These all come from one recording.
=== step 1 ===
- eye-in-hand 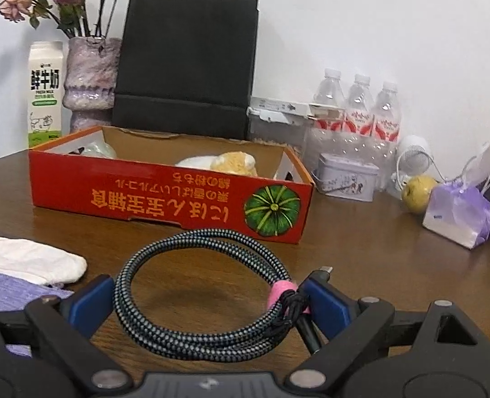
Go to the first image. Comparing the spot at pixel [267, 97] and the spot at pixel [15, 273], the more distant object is the spot at pixel [267, 97].
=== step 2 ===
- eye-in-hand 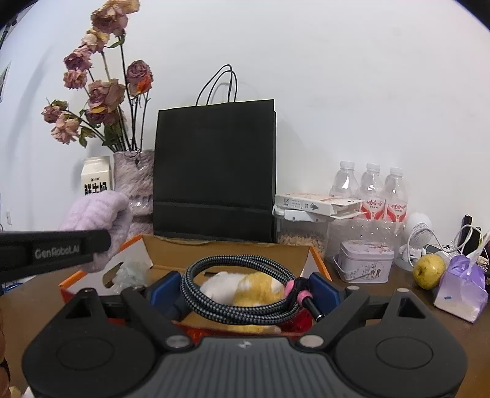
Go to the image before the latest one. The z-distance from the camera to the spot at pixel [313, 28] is 24.4in.
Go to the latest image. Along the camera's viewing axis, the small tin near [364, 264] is 14.8in out.
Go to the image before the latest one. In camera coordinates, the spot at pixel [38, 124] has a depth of 22.1in.
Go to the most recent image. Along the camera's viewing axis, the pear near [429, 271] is 12.3in out.
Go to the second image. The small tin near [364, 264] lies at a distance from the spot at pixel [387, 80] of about 17.2in.
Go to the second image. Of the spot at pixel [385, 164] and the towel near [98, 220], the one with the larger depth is the spot at pixel [385, 164].
